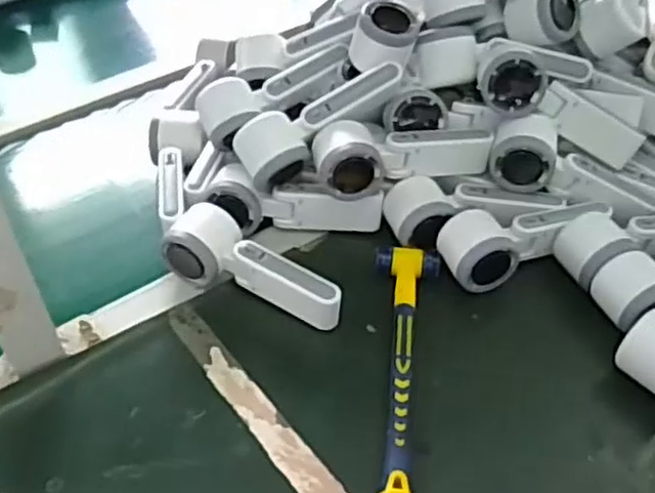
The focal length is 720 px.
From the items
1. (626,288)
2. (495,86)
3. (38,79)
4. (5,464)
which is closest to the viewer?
(5,464)

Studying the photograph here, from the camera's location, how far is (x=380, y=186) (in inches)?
26.16

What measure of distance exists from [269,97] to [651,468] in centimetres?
46.4

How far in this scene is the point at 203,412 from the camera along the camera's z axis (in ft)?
1.812

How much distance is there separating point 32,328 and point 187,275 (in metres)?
0.138

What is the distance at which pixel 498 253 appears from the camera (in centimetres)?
61.3

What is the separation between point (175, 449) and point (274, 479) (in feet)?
0.258

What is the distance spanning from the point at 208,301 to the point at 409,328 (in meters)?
0.178

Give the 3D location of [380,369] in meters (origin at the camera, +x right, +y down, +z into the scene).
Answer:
(0.043, 0.101, 0.590)

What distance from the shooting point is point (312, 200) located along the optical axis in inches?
26.51

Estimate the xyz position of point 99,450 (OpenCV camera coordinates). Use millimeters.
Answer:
(-168, 150, 528)

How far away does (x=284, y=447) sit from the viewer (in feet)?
1.751

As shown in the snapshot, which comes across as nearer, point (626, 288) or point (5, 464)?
point (5, 464)

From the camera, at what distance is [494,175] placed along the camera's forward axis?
0.676 meters

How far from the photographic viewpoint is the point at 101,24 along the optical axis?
1160 millimetres

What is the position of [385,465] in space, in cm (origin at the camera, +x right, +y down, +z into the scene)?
(4.2, 15.7, 51.6)

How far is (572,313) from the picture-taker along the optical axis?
0.632m

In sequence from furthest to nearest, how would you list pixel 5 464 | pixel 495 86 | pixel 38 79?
pixel 38 79 → pixel 495 86 → pixel 5 464

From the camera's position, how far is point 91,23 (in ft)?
3.773

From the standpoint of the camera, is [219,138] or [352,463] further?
[219,138]

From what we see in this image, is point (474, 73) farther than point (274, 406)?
Yes

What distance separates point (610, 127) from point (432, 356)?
0.282m

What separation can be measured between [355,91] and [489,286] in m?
0.212
